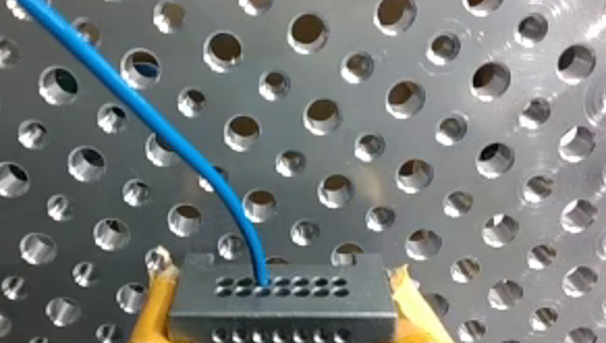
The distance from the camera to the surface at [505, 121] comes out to 15.7 cm.
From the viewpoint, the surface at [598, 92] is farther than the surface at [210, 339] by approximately 4.7 cm.
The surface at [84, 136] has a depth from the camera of 15.2 cm.
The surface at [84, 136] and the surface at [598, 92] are 12.5 cm apart.
